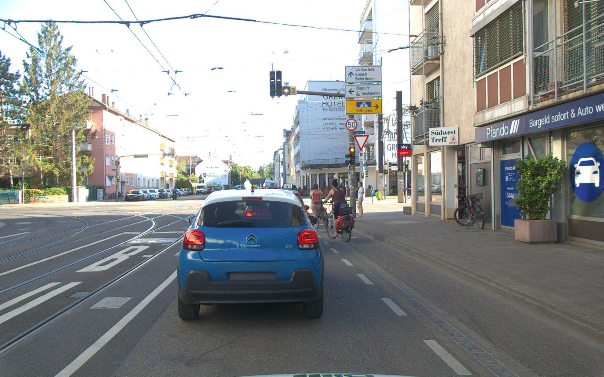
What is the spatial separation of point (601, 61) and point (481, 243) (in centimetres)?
441

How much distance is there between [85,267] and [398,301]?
6.10 meters

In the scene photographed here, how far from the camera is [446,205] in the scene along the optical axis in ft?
62.3

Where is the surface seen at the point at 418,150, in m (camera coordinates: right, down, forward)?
(4.93, -1.49, 22.37)

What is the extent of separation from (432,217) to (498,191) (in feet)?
18.9

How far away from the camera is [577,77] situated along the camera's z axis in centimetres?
1082

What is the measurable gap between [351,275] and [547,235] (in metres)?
5.20

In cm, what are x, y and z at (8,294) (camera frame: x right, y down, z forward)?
(-440, 153, 749)

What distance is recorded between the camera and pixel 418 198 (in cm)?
2309

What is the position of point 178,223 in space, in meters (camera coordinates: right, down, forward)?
(-5.36, 1.52, 21.19)

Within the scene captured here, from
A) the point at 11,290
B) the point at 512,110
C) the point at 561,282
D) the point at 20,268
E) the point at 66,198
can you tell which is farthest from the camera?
the point at 66,198

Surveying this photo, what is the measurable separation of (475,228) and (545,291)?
8.76 meters

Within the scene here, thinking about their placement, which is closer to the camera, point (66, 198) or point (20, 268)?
point (20, 268)

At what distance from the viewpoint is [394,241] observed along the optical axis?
44.0ft

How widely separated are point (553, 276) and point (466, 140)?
32.5ft

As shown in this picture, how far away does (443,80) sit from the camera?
749 inches

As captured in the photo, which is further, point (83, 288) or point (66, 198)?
point (66, 198)

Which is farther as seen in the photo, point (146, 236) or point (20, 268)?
point (146, 236)

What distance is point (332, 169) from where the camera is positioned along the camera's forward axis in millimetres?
71550

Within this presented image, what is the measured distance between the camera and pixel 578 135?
11.5 metres

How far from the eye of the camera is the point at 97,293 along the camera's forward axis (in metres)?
7.45

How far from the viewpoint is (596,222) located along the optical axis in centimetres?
1043

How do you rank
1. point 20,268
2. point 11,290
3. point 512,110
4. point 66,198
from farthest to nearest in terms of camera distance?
point 66,198, point 512,110, point 20,268, point 11,290
